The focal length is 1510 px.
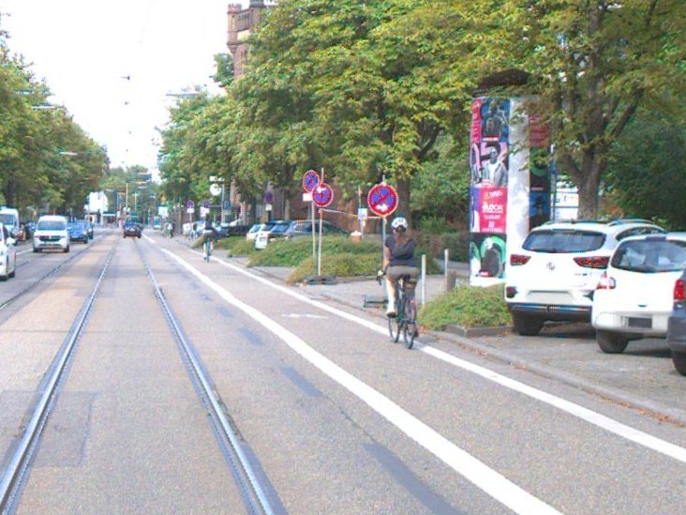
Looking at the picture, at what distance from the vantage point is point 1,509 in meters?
8.00

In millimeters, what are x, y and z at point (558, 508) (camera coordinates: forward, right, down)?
(8696, 1184, 1332)

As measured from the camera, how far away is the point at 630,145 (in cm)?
3399

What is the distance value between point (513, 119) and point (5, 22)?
1635 inches

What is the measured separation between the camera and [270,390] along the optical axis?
14.2m

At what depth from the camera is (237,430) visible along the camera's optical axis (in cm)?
1136

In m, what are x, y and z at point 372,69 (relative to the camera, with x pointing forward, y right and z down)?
(41.99, 0.80, -4.92)

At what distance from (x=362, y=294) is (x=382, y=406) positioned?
22.2 metres

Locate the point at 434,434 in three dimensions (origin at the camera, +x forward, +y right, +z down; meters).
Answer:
(11.53, 0.67, 1.26)

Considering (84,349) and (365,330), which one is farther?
(365,330)

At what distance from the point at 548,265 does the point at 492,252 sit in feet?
25.6

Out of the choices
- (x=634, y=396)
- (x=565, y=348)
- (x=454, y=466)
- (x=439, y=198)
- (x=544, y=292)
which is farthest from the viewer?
(x=439, y=198)

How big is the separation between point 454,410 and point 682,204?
2238 centimetres

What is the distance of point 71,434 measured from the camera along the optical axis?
10.8m

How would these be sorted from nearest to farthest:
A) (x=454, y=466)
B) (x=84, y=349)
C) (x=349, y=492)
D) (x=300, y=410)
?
1. (x=349, y=492)
2. (x=454, y=466)
3. (x=300, y=410)
4. (x=84, y=349)

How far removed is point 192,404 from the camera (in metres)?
12.8

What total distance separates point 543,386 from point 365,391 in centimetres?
221

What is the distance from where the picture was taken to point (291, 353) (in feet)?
60.9

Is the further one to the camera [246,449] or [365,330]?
[365,330]

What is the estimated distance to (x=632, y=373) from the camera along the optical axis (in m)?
16.8

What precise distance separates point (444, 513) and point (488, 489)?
3.09 ft

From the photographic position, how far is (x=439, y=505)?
8642 millimetres

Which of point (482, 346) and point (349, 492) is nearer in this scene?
point (349, 492)
